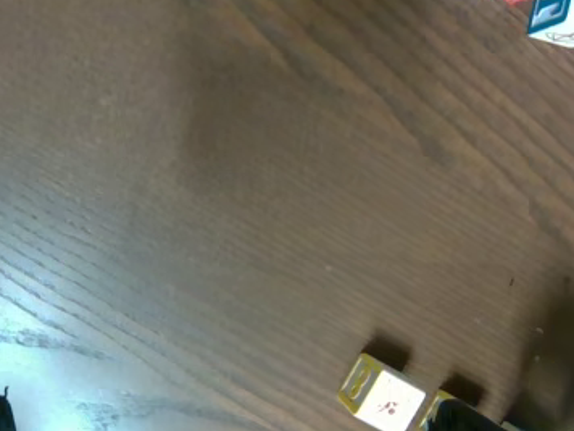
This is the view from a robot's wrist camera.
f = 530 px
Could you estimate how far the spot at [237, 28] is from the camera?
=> 0.277 meters
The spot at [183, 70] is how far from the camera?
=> 0.271 meters
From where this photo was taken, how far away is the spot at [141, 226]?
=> 0.270 meters
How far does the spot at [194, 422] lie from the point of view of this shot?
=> 0.285 meters
